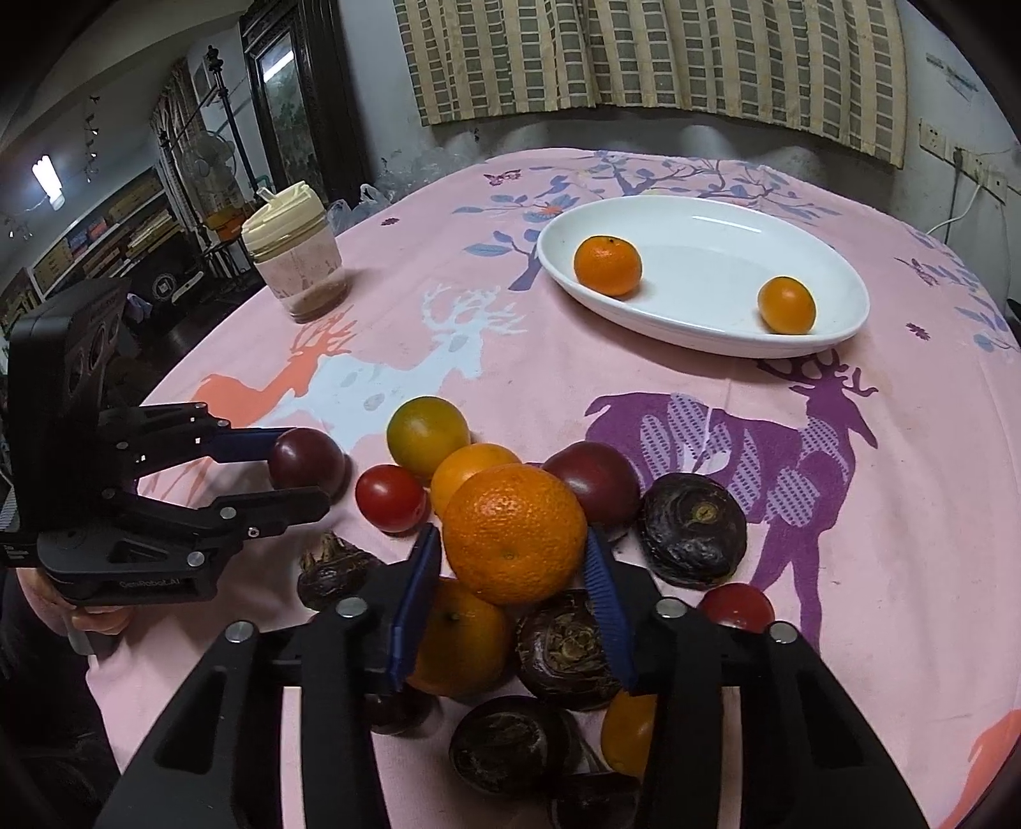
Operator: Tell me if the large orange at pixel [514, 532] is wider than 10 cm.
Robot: no
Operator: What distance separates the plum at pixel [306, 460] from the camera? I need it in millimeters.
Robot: That's 168 mm.
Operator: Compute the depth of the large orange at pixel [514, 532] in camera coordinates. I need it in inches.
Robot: It's roughly 4.1 in from the lens.
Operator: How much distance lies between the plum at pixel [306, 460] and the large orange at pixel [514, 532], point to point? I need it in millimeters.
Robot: Straight line: 117 mm.
